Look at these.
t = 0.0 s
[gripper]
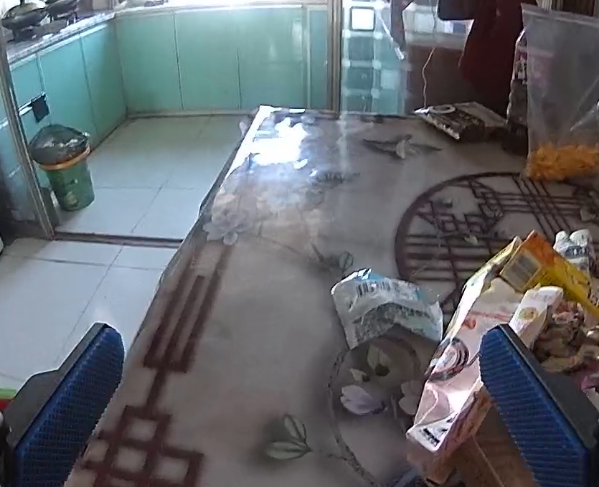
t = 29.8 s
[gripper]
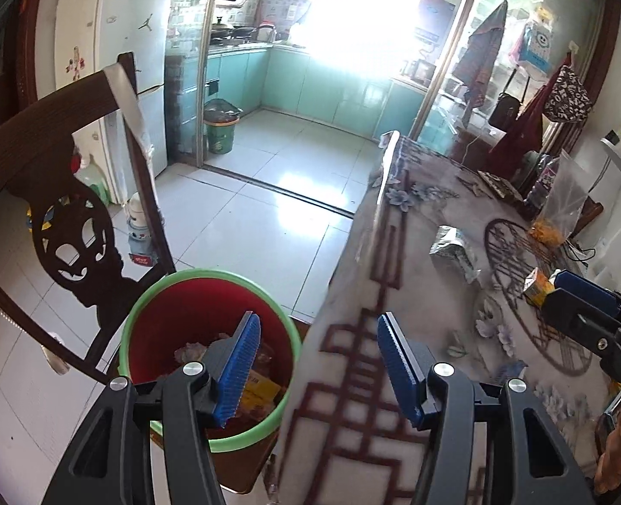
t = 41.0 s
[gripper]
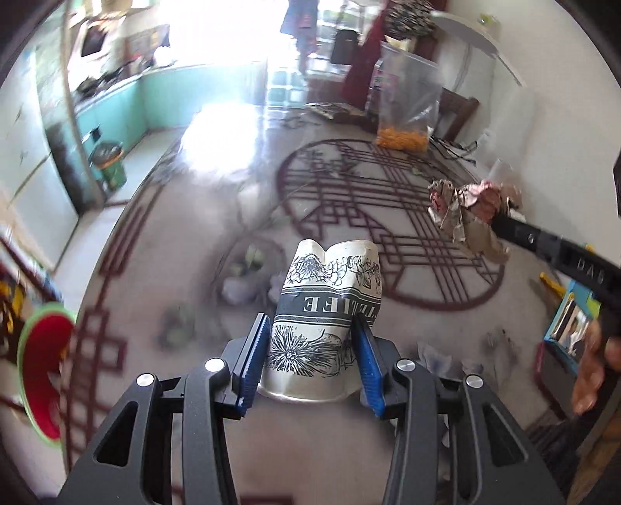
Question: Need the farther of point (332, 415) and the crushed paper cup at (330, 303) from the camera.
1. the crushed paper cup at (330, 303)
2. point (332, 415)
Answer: 2. point (332, 415)

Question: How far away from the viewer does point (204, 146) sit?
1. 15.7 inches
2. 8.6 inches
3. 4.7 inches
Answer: 1. 15.7 inches

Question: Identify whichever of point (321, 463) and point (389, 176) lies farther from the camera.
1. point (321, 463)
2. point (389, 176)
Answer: 2. point (389, 176)

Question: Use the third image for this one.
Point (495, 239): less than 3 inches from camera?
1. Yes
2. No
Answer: 2. No

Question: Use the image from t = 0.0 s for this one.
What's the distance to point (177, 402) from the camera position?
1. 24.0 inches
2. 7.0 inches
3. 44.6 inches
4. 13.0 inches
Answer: 4. 13.0 inches

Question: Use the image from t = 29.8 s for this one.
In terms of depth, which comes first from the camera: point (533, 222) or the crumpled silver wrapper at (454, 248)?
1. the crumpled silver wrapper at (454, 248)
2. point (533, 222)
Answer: 1. the crumpled silver wrapper at (454, 248)

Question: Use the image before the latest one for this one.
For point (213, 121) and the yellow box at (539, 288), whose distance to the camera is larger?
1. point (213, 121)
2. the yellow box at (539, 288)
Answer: 1. point (213, 121)

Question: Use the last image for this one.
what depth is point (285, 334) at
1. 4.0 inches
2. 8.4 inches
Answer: 1. 4.0 inches

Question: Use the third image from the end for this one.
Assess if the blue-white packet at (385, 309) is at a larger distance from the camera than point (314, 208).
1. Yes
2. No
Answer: 2. No

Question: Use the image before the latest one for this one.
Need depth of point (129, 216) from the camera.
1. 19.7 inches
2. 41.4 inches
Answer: 1. 19.7 inches

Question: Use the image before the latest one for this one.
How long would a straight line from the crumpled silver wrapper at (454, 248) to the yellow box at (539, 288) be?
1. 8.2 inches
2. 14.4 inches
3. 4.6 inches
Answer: 1. 8.2 inches

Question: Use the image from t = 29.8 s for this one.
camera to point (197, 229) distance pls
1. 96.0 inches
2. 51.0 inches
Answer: 2. 51.0 inches

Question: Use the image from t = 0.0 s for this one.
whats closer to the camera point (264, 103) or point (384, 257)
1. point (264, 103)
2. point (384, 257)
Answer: 2. point (384, 257)

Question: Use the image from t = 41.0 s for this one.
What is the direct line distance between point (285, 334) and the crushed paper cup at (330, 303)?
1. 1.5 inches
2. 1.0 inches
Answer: 2. 1.0 inches

